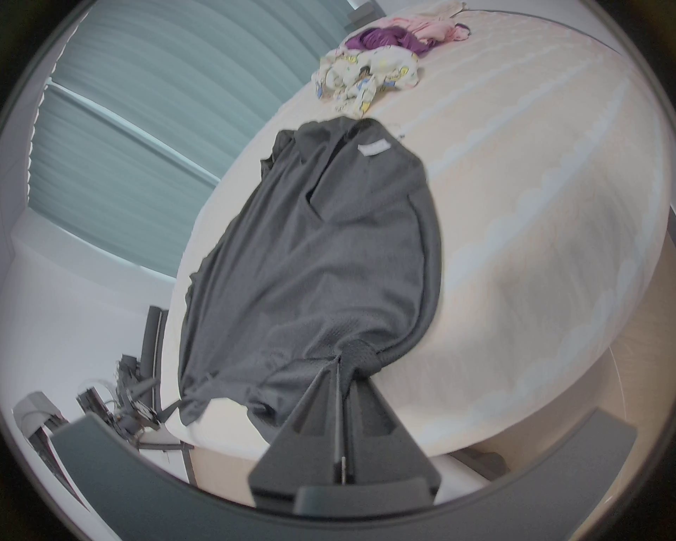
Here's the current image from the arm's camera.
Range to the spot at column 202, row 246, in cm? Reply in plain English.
In this image, the depth of the spot at column 202, row 246 is roughly 58.1 centimeters.
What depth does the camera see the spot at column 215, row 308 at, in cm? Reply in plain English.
The spot at column 215, row 308 has a depth from the camera of 26.2 centimeters.
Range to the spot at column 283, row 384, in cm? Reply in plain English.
Seen from the camera, the spot at column 283, row 384 lies at a depth of 13.1 centimeters.
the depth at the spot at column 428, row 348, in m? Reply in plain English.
From where the picture was taken, the spot at column 428, row 348 is about 0.093 meters away.
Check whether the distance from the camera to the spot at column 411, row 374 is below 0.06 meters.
Nope.
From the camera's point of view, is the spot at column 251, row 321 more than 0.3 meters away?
Nope.
